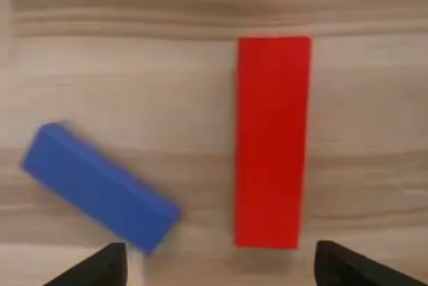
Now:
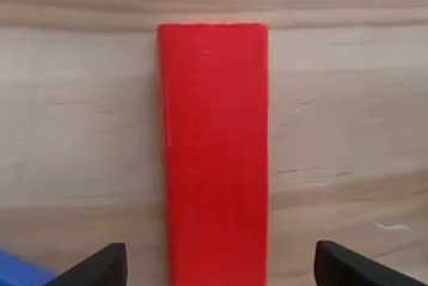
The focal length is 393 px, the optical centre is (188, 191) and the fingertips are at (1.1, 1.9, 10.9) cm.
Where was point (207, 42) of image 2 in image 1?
[268, 50]
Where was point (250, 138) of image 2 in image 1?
[293, 120]
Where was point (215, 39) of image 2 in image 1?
[273, 48]
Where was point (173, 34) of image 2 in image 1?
[245, 45]
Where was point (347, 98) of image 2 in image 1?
[383, 88]
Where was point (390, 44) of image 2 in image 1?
[423, 46]
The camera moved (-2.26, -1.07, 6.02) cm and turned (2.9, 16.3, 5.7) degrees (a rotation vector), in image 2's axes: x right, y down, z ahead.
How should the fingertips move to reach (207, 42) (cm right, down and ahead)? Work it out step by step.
Match in image 1: (268, 50)
Lens distortion: small
With the camera's turn undone = (268, 50) rotated by (-2.9, -16.3, -5.7) degrees = (142, 72)
Disparity in x = 142 - 207 = -65 px
Pixels from centre = 142 - 188 = -46 px
Depth = (focal length × move right - pixels from centre × move ahead) / disparity = (393 × (-2.26) - (-46) × 6.02) / (-65) = (-888.18 - (-276.92)) / (-65) = -611.26 / (-65) = 9.4 cm
Right of the camera = (x - centre x) × depth / focal length = (207 - 188) × 9.4 / 393 = 0.5 cm
Down from the camera = (y - centre y) × depth / focal length = (42 - 191) × 9.4 / 393 = -3.6 cm
From the fingertips = (right, down, depth) - fingertips = (0.5, -3.6, 9.4) - (1.1, 1.9, 10.9) = (-0.6, -5.5, -1.5) cm
Is that point where the fingertips would close? no
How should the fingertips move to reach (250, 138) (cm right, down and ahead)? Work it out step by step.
Match in image 1: (293, 120)
Lens distortion: small
With the camera's turn undone = (293, 120) rotated by (-2.9, -16.3, -5.7) degrees = (172, 138)
Disparity in x = 172 - 250 = -78 px
Pixels from centre = 172 - 188 = -16 px
Depth = (focal length × move right - pixels from centre × move ahead) / disparity = (393 × (-2.26) - (-16) × 6.02) / (-78) = (-888.18 - (-96.32)) / (-78) = -791.86 / (-78) = 10.2 cm
Right of the camera = (x - centre x) × depth / focal length = (250 - 188) × 10.2 / 393 = 1.6 cm
Down from the camera = (y - centre y) × depth / focal length = (138 - 191) × 10.2 / 393 = -1.4 cm
From the fingertips = (right, down, depth) - fingertips = (1.6, -1.4, 10.2) - (1.1, 1.9, 10.9) = (0.5, -3.3, -0.7) cm
Is that point where the fingertips would close? no
